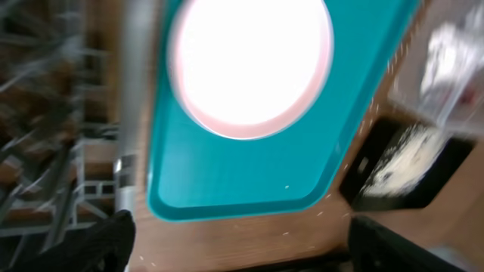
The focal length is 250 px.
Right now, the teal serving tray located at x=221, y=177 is 26.3 centimeters from the gripper tips.
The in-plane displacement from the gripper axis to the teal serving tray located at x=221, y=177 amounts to 3.1 centimeters left and 13.8 centimeters down.
